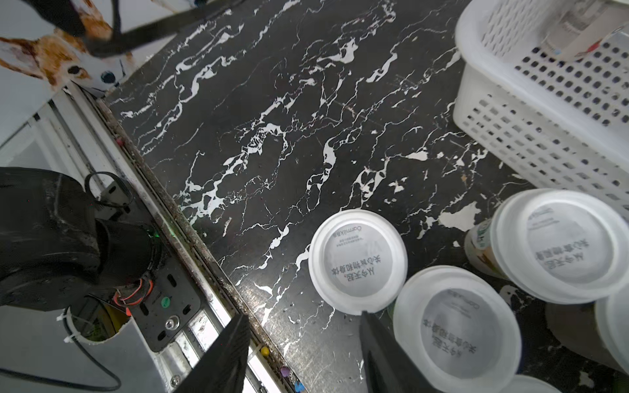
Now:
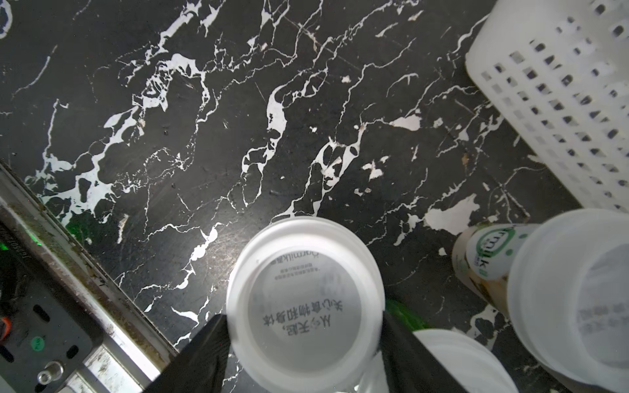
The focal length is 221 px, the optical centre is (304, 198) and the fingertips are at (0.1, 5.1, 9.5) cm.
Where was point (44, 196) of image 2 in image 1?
[182, 206]
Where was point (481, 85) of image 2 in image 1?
[466, 131]
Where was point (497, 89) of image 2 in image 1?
[474, 130]
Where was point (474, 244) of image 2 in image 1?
[476, 230]
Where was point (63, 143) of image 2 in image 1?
[198, 174]
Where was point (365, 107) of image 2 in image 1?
[388, 148]
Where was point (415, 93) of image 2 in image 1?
[421, 138]
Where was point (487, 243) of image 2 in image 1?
[482, 226]
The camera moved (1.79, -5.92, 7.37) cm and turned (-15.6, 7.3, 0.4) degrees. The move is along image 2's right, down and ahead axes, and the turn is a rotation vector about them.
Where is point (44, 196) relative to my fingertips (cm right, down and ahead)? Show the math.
In image 1: (182, 206)
Lens distortion: small
Without the rotation = (182, 206) rotated by (15.6, -7.3, -0.4) degrees = (138, 144)
Parallax in x = 138 − 44 = 94 px
Pixels from centre = 138 − 304 = -166 px
Depth = (focal length × move right − pixels from centre × move ahead) ÷ parallax = (221 × 1.79 − (-166) × 7.37) ÷ 94 = (395.59 − (-1223.42)) ÷ 94 = 1619.01 ÷ 94 = 17.2 cm
Right of the camera = (x − centre x) × depth ÷ focal length = (44 − 304) × 17.2 ÷ 221 = -20.2 cm
Down from the camera = (y − centre y) × depth ÷ focal length = (196 − 198) × 17.2 ÷ 221 = -0.2 cm
From the fingertips = (right, down, depth) − fingertips = (-20.2, -0.2, 17.2) − (0.1, 5.1, 9.5) = (-20.3, -5.3, 7.7) cm
Between the fingers? no
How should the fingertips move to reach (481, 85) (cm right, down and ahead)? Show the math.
In image 1: (466, 131)
Lens distortion: small
Without the rotation = (466, 131) rotated by (15.6, -7.3, -0.4) degrees = (442, 66)
Parallax in x = 442 − 481 = -39 px
Pixels from centre = 442 − 304 = 138 px
Depth = (focal length × move right − pixels from centre × move ahead) ÷ parallax = (221 × 1.79 − 138 × 7.37) ÷ (-39) = (395.59 − 1017.06) ÷ (-39) = -621.47 ÷ (-39) = 15.9 cm
Right of the camera ≈ 12.8 cm
Down from the camera ≈ -7.7 cm
From the fingertips = (right, down, depth) − fingertips = (12.8, -7.7, 15.9) − (0.1, 5.1, 9.5) = (12.7, -12.8, 6.4) cm
Between the fingers? no
